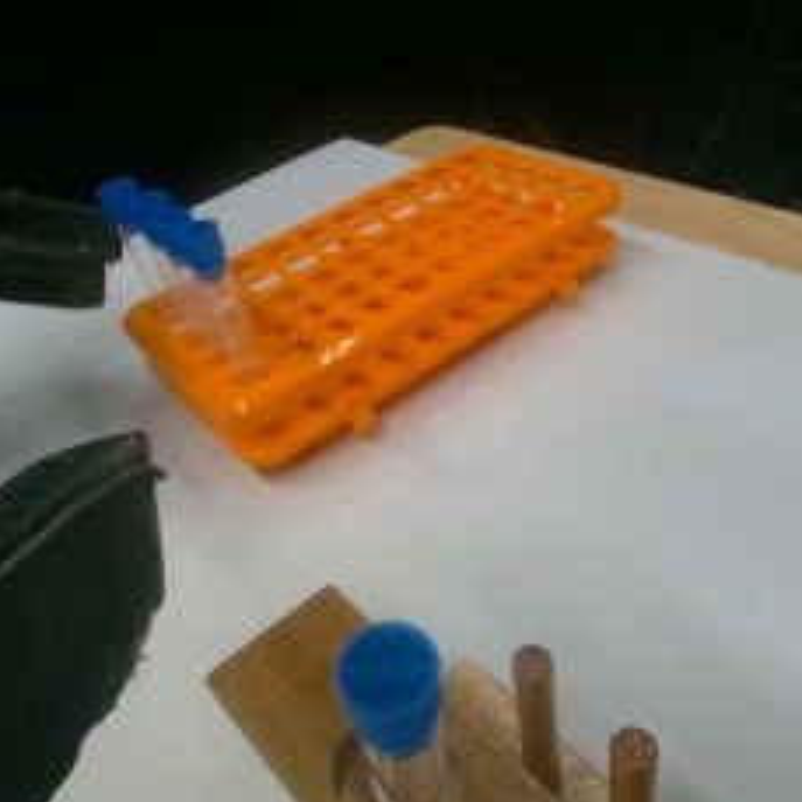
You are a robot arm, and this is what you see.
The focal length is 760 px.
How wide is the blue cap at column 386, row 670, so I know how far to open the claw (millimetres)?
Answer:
15 millimetres wide.
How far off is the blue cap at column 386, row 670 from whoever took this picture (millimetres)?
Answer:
Somewhere near 117 millimetres.
